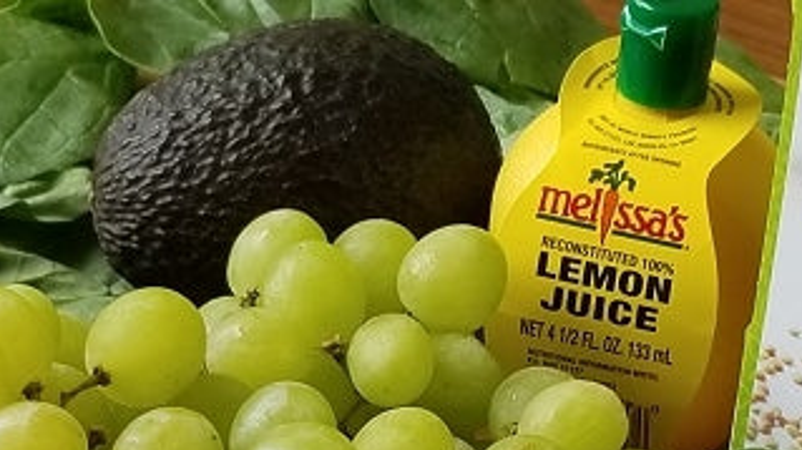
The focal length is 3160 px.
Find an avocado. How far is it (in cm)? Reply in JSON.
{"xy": [290, 149], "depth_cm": 70.7}
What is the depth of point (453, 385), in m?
0.646
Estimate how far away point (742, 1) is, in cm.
94.3
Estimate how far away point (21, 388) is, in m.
0.594
